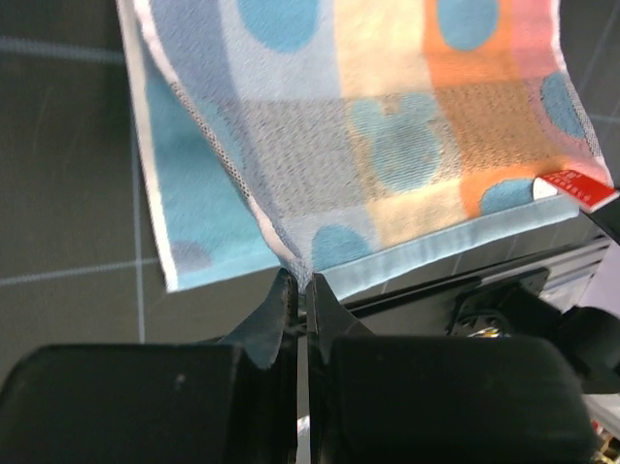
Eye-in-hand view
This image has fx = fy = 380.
(1) Depth estimate for the spot at pixel (328,139), please. In millimeters, please.
Solution: approximately 191mm
(2) Measure the spot at pixel (354,215) to the spot at pixel (135,248), straight line. In millimeters, please.
Solution: approximately 123mm
(3) For this image, is the spot at pixel (135,248) less than 100mm away from the camera?
Solution: no
